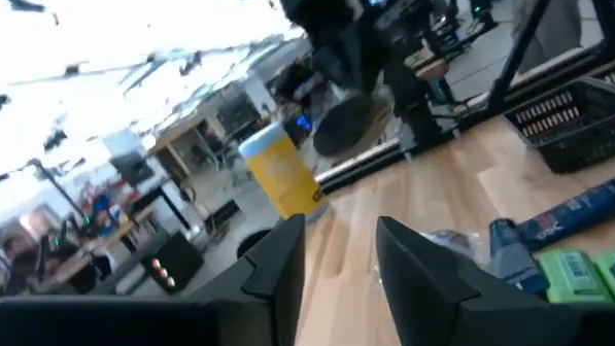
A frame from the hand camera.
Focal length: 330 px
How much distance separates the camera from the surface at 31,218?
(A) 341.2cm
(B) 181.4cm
A
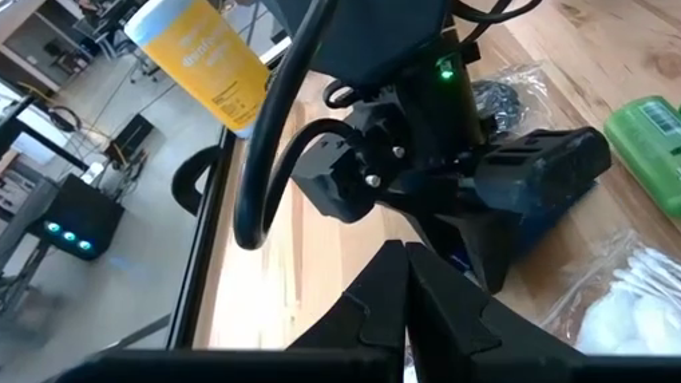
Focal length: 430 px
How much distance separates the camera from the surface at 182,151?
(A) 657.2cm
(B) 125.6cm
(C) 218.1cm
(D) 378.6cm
D
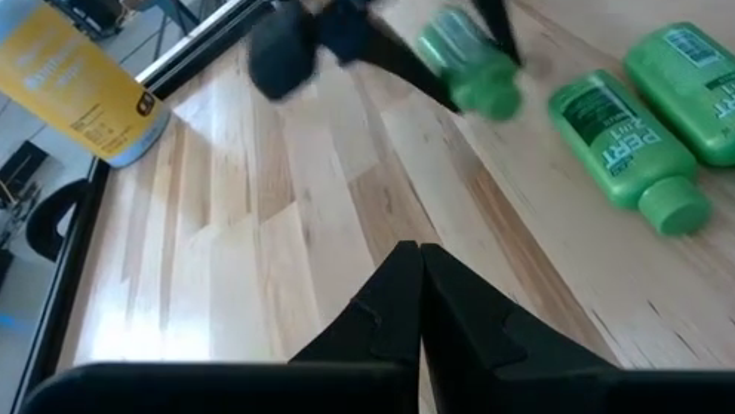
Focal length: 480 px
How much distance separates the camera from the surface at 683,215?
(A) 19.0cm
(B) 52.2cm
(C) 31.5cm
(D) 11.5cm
A
